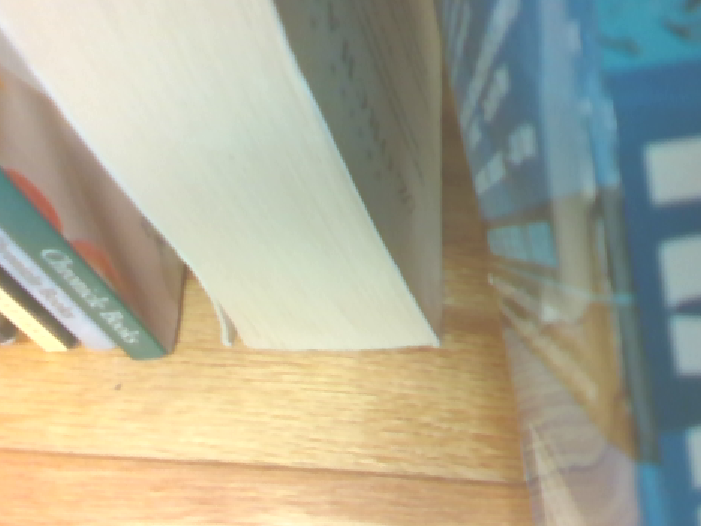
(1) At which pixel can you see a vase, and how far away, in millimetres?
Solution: I can't find the vase in this picture.
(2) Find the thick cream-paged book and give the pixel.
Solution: (x=190, y=120)
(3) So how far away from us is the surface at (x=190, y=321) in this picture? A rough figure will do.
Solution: Approximately 196 millimeters.
